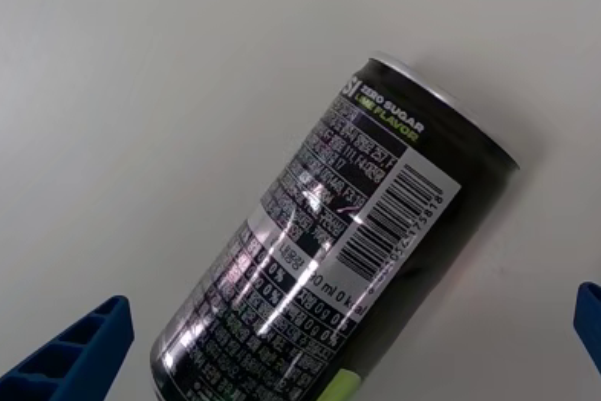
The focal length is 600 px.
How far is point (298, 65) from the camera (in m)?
0.213
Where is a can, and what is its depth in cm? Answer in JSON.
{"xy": [334, 265], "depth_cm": 14.3}
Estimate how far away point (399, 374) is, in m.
0.183
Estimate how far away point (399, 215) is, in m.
0.144
